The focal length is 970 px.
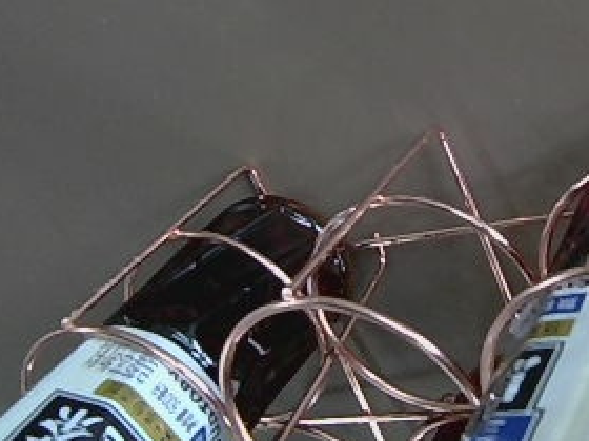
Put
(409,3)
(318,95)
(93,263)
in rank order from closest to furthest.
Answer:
1. (409,3)
2. (318,95)
3. (93,263)

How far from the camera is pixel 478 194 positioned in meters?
0.368

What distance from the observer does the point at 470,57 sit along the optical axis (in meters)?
0.336

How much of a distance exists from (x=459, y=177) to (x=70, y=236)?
189mm

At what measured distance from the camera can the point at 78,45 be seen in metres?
0.395

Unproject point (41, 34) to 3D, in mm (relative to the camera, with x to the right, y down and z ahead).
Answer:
(-100, -74, 398)

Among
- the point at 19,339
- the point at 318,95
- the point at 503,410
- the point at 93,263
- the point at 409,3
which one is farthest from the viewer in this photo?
the point at 19,339

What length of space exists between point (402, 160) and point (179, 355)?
108mm

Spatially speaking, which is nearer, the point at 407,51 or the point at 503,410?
the point at 503,410

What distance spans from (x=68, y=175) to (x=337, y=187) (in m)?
0.124

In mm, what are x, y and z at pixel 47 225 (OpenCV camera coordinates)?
(-111, 2, 461)

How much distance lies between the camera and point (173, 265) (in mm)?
370

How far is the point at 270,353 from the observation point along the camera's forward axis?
0.359 metres

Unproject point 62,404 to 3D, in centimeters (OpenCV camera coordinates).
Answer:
(-7.1, 5.6, 31.8)

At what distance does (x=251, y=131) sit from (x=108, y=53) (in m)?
0.064

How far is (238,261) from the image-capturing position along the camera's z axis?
362 mm

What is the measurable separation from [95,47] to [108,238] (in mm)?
96

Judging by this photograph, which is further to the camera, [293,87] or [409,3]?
[293,87]

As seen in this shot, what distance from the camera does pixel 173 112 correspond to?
0.398 meters

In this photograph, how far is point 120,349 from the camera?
13.08 inches

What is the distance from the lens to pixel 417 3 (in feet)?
1.087

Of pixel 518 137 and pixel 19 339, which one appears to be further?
pixel 19 339

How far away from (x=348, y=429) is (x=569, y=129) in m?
0.198
